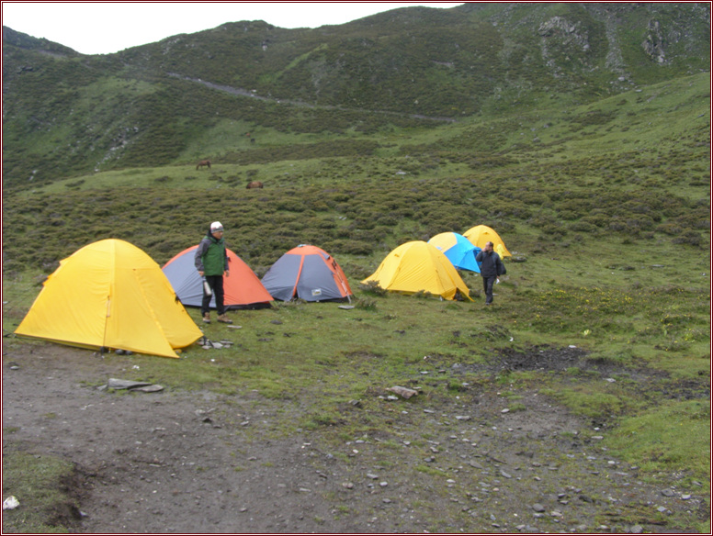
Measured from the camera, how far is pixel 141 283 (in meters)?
9.71

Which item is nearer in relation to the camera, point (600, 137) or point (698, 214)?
point (698, 214)

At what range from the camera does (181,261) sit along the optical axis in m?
14.1

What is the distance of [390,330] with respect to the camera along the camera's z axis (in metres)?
13.1

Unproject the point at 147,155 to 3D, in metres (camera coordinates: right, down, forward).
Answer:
(-29.49, -15.88, 73.00)

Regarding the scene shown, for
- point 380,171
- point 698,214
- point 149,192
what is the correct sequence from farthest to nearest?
point 380,171 > point 149,192 > point 698,214

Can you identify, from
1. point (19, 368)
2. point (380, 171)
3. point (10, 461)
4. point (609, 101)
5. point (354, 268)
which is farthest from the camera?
point (609, 101)

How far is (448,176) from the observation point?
154 ft

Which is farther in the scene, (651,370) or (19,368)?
(651,370)

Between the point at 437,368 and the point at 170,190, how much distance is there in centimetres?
3619

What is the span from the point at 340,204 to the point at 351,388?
82.9ft

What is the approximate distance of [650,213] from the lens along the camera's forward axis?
29.6 metres

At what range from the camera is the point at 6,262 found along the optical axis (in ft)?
65.7

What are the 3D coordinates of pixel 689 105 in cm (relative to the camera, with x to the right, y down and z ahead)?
(3681, -1802, 5719)

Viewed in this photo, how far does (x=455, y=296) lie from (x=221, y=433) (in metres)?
12.0

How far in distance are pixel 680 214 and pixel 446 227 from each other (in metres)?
13.5

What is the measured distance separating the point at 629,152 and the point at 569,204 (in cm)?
1741

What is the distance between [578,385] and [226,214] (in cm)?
2591

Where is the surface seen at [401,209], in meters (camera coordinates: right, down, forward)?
(2.69, -3.52, 31.25)

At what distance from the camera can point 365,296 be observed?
16.4 meters

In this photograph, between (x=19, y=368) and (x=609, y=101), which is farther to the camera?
(x=609, y=101)

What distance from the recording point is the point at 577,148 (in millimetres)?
53875

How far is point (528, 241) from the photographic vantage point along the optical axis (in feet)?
88.1
